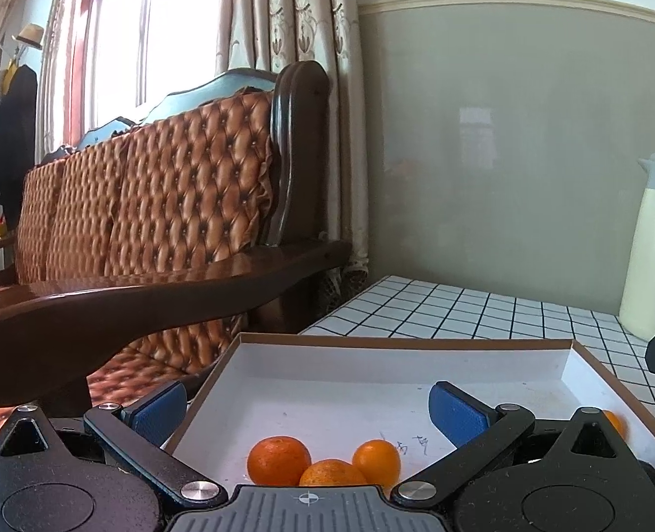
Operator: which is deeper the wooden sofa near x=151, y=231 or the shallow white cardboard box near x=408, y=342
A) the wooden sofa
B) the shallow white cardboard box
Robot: A) the wooden sofa
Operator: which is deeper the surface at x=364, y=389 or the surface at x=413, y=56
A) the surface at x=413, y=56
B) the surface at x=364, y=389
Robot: A) the surface at x=413, y=56
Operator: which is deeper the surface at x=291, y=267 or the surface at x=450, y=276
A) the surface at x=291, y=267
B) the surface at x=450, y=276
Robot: B) the surface at x=450, y=276
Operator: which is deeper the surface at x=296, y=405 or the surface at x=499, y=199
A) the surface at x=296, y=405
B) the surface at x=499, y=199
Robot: B) the surface at x=499, y=199
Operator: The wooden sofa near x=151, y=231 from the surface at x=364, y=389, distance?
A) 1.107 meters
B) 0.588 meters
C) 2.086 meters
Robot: B) 0.588 meters
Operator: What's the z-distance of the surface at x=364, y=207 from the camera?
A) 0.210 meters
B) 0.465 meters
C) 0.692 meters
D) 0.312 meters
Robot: C) 0.692 meters
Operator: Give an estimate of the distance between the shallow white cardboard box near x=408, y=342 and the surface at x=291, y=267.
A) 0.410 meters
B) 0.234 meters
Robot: B) 0.234 meters
